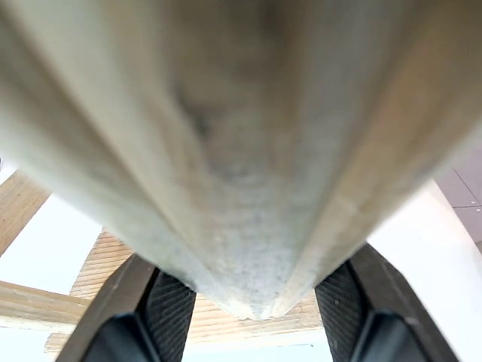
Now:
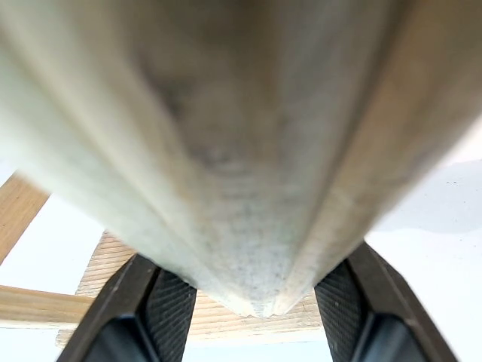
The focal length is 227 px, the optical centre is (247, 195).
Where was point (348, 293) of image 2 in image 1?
on the gripper
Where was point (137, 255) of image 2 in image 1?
on the gripper
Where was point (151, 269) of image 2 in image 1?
on the gripper
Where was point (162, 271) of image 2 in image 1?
on the gripper
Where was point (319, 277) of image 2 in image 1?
on the gripper
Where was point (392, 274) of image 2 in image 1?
on the gripper
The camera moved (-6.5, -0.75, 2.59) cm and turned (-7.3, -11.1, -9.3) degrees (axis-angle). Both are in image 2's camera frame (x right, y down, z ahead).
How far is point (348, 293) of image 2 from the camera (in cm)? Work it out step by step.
Match in image 1: it moves with the camera, so can't triangulate
Depth ~ 6.2 cm
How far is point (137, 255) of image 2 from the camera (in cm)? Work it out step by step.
Match in image 1: it moves with the camera, so can't triangulate
Depth ~ 6.8 cm
